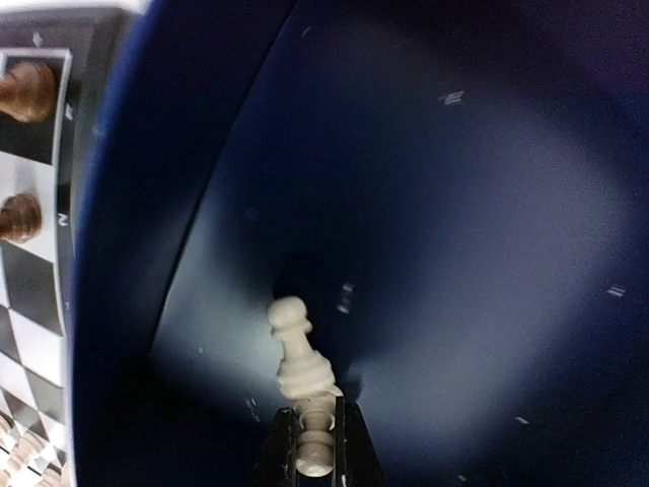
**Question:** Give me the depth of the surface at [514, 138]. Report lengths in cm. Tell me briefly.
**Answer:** The distance from the camera to the surface at [514, 138] is 8.1 cm.

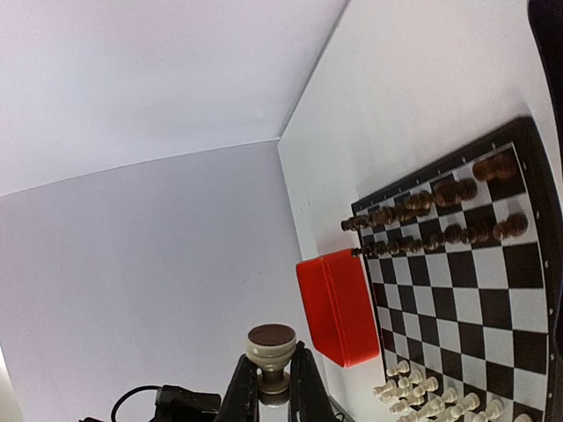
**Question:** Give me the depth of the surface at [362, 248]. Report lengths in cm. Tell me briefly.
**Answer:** The distance from the camera to the surface at [362, 248] is 37.1 cm.

